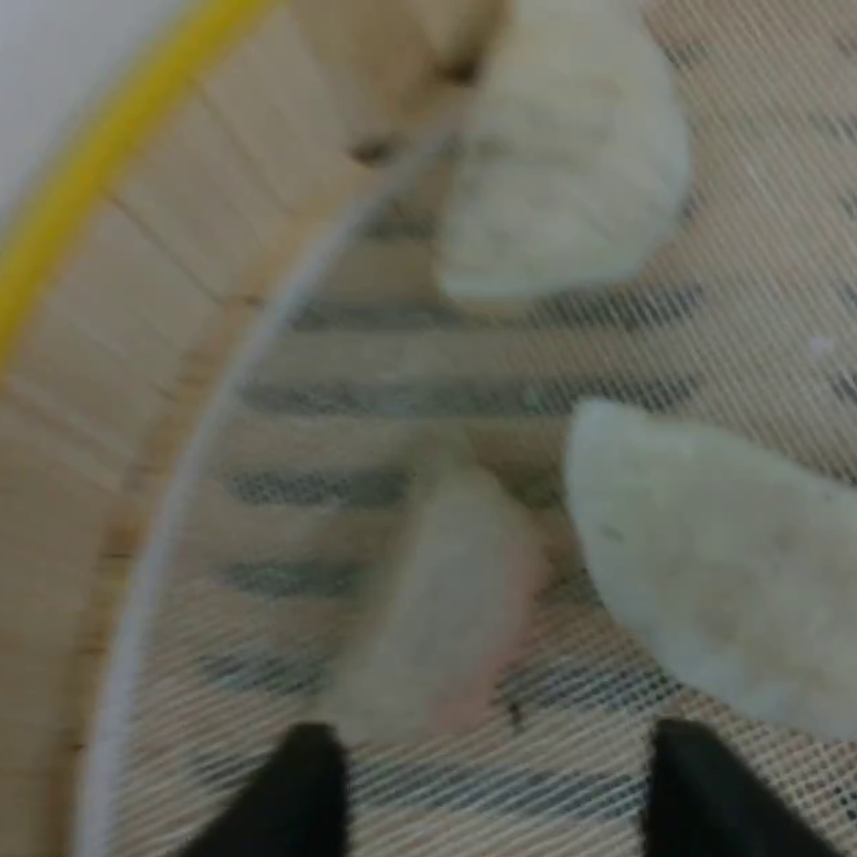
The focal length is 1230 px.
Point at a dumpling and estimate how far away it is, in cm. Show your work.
Position in the image: (826, 611)
Opposite edges: (748, 715), (850, 488)
Apparent span = sqrt((850 - 748)**2 + (715 - 488)**2) = 249 px
Actual span ~ 3.4 cm
Depth = focal length * actual span / apparent span = 1230 * 3.4 / 249 = 16.8 cm
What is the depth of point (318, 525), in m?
0.186
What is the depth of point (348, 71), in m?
0.178
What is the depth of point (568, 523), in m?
0.178
